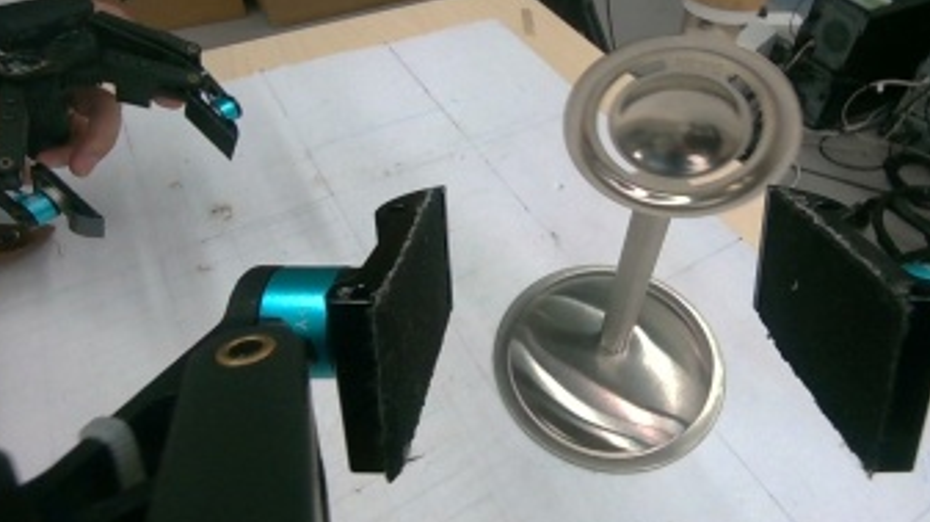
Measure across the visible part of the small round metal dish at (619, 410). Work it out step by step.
True span ≈ 14.4 cm
Opposite edges: (495, 370), (721, 370)
Span in pixels = 721 − 495 = 226 px
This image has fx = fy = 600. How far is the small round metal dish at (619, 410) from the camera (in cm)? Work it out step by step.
Depth = focal length × true span ÷ span in pixels = 600 × 14.4 ÷ 226 = 38.2 cm
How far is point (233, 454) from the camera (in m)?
0.05
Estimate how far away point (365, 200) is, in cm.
47.3
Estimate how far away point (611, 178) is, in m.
0.23
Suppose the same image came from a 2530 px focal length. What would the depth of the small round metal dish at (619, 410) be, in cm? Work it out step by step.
Depth = focal length × true span ÷ span in pixels = 2530 × 14.4 ÷ 226 = 161.2 cm
